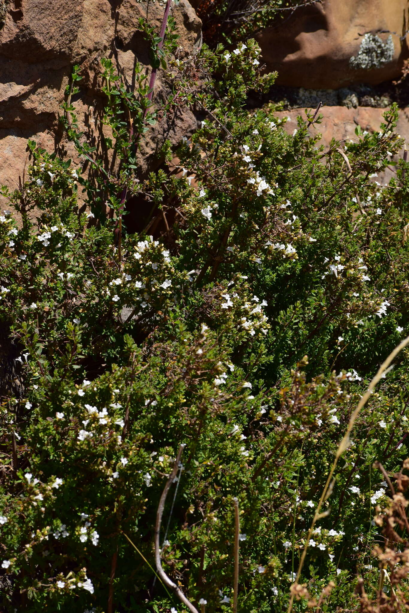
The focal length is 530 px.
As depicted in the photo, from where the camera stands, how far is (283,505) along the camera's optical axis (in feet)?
8.62

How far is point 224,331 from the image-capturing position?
267cm

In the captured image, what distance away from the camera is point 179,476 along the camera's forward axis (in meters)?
2.31

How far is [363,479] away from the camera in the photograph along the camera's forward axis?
116 inches

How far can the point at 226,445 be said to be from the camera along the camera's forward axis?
248 centimetres

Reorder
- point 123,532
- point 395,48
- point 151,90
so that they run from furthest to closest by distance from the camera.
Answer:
1. point 395,48
2. point 151,90
3. point 123,532

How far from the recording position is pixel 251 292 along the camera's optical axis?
3.47m

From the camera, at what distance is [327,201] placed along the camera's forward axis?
12.4ft

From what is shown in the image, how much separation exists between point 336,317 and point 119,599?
2.01 meters

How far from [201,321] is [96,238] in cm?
83

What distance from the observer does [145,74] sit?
152 inches

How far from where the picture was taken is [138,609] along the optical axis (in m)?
2.32

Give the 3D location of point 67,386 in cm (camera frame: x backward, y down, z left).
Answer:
(-241, 37, 63)

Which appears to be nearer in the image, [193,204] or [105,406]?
[105,406]

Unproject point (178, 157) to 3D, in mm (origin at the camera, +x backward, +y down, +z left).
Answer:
(-3906, -1106, 193)

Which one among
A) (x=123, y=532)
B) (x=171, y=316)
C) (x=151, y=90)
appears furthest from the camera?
(x=151, y=90)

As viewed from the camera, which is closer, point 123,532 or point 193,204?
point 123,532

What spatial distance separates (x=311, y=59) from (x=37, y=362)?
4.10m

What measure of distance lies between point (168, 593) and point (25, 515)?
711 millimetres

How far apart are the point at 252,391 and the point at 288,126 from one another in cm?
298

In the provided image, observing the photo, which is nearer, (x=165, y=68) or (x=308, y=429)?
(x=308, y=429)

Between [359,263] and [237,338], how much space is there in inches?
38.0

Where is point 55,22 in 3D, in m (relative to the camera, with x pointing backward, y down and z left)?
(-3.31, -1.78, 0.93)
